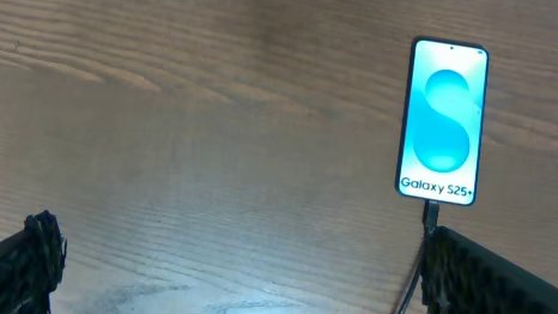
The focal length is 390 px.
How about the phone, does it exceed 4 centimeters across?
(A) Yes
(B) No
(A) Yes
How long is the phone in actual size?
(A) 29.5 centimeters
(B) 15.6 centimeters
(B) 15.6 centimeters
